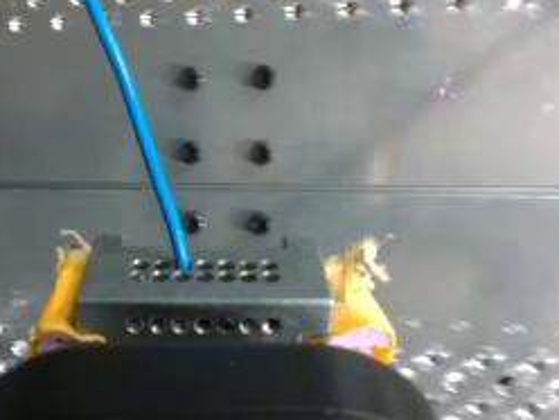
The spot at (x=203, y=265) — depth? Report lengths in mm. 124
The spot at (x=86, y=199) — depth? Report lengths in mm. 297
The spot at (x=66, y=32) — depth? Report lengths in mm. 284
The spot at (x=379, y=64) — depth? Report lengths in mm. 272
